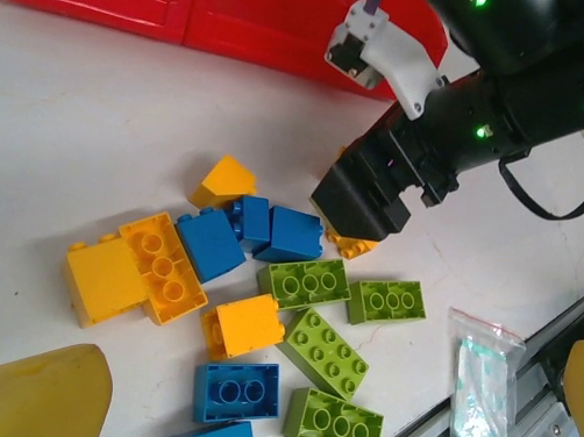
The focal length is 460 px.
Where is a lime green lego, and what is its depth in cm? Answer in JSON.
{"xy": [303, 284], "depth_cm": 32.2}
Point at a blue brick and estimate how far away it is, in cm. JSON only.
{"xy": [230, 392], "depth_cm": 27.6}
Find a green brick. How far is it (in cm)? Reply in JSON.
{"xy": [321, 421], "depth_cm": 30.0}
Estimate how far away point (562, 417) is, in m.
0.452
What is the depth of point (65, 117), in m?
0.295
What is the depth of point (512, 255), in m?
0.506
